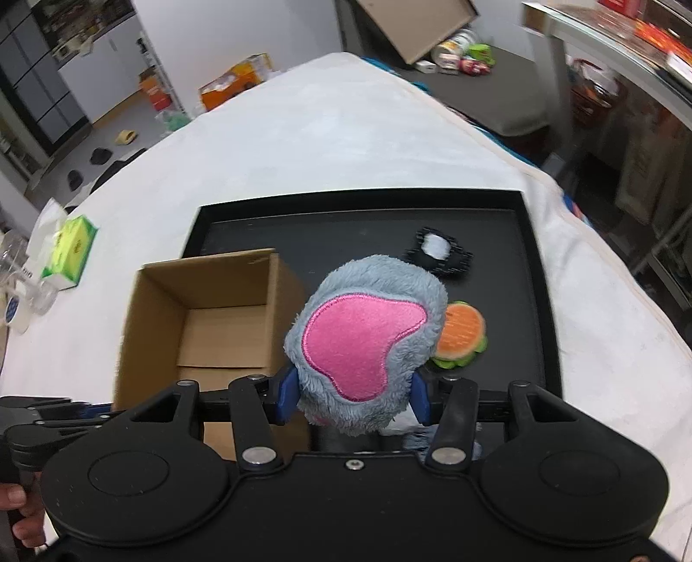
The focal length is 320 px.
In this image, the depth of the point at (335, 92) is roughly 21.6 inches.
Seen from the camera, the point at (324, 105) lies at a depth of 20.9 inches.
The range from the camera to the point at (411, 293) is 4.6 inches.
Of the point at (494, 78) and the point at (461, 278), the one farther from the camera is the point at (494, 78).
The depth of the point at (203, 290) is 12.2 inches.
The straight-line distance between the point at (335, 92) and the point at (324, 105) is 1.9 inches.
